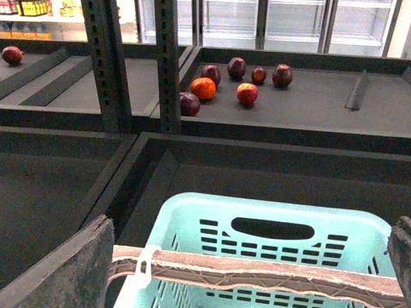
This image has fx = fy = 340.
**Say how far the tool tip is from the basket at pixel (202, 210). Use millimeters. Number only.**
359

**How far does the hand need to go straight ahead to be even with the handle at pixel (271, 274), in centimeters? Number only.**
6.5

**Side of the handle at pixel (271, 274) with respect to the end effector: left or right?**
right

